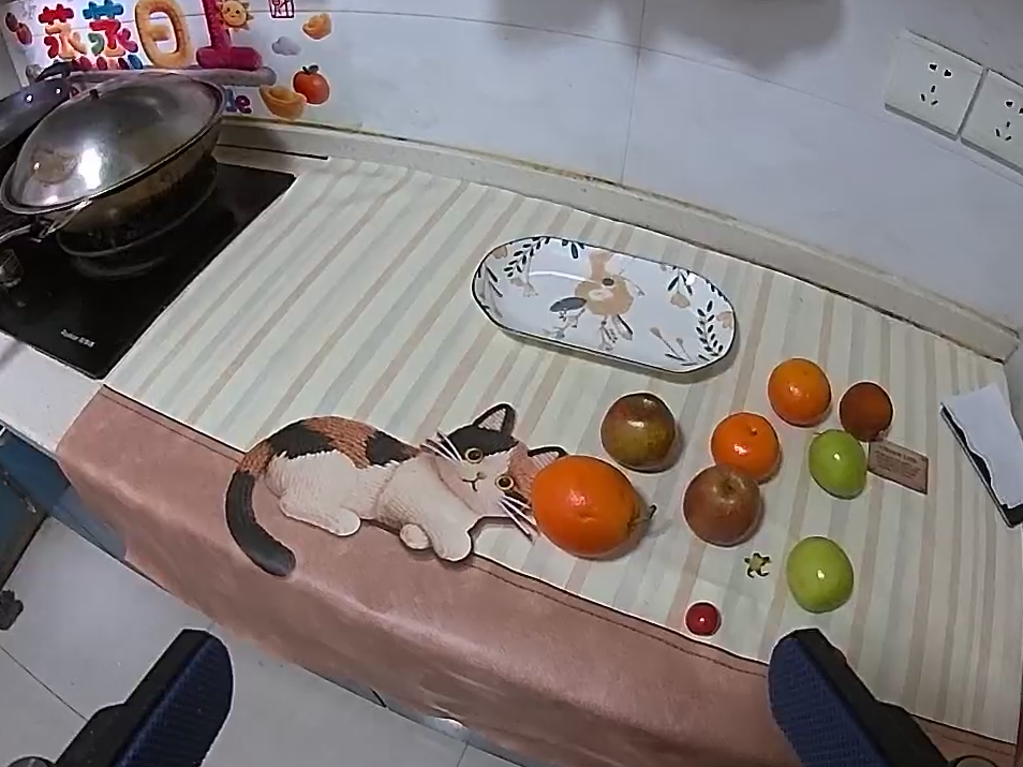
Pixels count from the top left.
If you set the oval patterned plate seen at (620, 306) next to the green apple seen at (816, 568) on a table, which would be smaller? The green apple
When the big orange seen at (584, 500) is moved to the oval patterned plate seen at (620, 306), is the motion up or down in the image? Up
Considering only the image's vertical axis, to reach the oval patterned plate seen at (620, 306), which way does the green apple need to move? Up
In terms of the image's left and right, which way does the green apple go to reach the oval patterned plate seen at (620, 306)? Left
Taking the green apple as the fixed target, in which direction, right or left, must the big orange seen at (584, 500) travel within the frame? Right
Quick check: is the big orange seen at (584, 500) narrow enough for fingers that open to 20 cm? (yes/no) Yes
